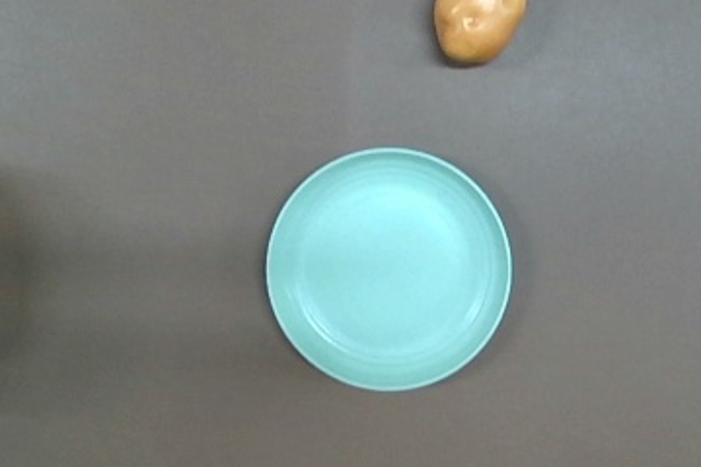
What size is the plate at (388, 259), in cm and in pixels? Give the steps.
Real size: about 19.7 cm
Opposite edges: (267, 269), (511, 269)
Size in pixels = 511 - 267 = 244 px
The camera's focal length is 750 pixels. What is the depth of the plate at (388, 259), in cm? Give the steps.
Depth = focal length * real size / size in pixels = 750 * 19.7 / 244 = 60.6 cm
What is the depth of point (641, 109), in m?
0.620
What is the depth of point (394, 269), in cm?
62.0
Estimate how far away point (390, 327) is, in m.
0.625
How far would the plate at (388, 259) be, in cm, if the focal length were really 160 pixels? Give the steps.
Depth = focal length * real size / size in pixels = 160 * 19.7 / 244 = 12.9 cm
